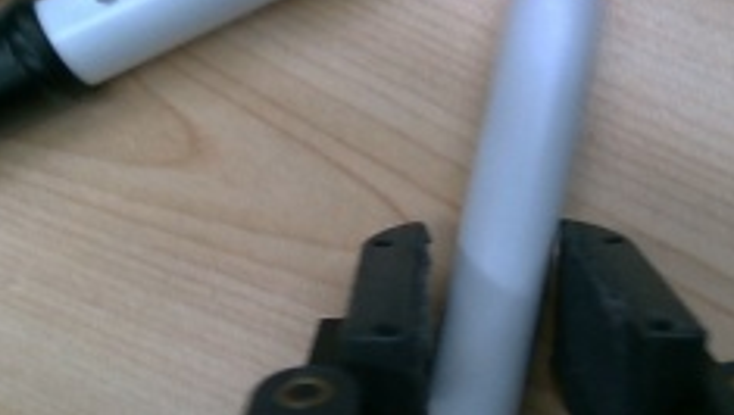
Prompt: distance the orange marker @ [520, 216] and the spot at pixel [729, 54]
Use a full sentence.
Response: The orange marker @ [520, 216] and the spot at pixel [729, 54] are 5 cm apart.

Prompt: How far is the spot at pixel [32, 391] from the spot at pixel [629, 95]? Use a full sentence.
Response: Going straight from the spot at pixel [32, 391] to the spot at pixel [629, 95] covers 11 cm.

Prompt: dist the spot at pixel [363, 123] to the spot at pixel [73, 173]? Use a full sentence.
Response: The 3D distance between the spot at pixel [363, 123] and the spot at pixel [73, 173] comes to 5 cm.

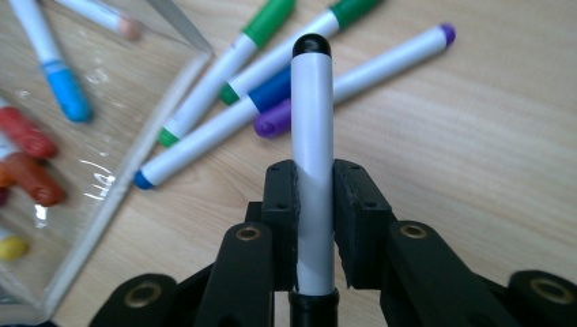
Prompt: distance the spot at pixel [245, 90] and the black-capped marker @ [312, 136]
Use a full sentence.
Response: The spot at pixel [245, 90] and the black-capped marker @ [312, 136] are 10 cm apart.

Prompt: How far is the spot at pixel [301, 311] from the spot at pixel [30, 277]? Use a full sentence.
Response: Going straight from the spot at pixel [301, 311] to the spot at pixel [30, 277] covers 20 cm.

Prompt: dist the spot at pixel [79, 198] to the spot at pixel [78, 72]? Use a full sentence.
Response: The 3D distance between the spot at pixel [79, 198] and the spot at pixel [78, 72] comes to 10 cm.

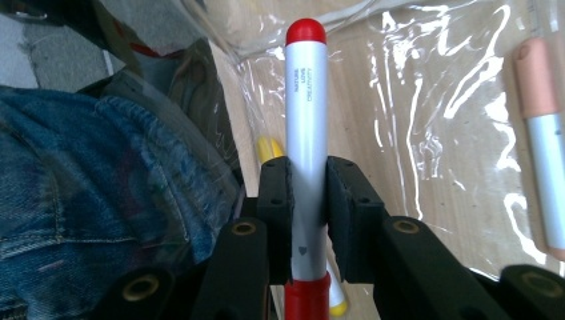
Prompt: distance the red-capped marker @ [307, 100] and the spot at pixel [419, 180]
Use a full sentence.
Response: The red-capped marker @ [307, 100] and the spot at pixel [419, 180] are 13 cm apart.

Prompt: How far is the spot at pixel [340, 174] from the spot at pixel [280, 67]? Use a full sentence.
Response: Going straight from the spot at pixel [340, 174] to the spot at pixel [280, 67] covers 14 cm.

Prompt: dist the spot at pixel [251, 150] to the spot at pixel [44, 180]? Use a full sentence.
Response: The 3D distance between the spot at pixel [251, 150] and the spot at pixel [44, 180] comes to 14 cm.

